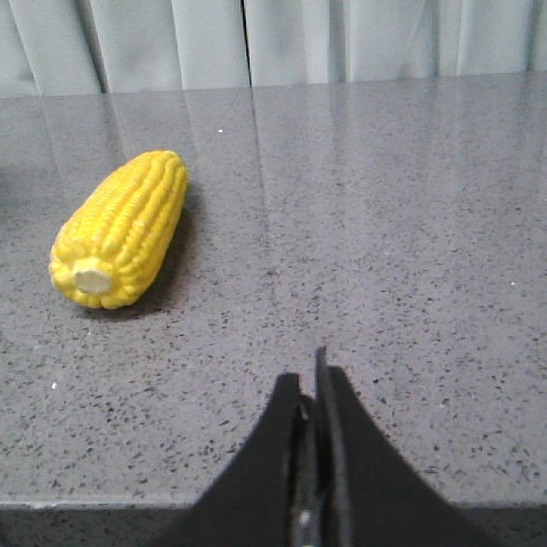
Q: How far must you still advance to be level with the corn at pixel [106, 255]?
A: Approximately 14.8 centimetres.
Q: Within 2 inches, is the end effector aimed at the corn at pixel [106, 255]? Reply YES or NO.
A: NO.
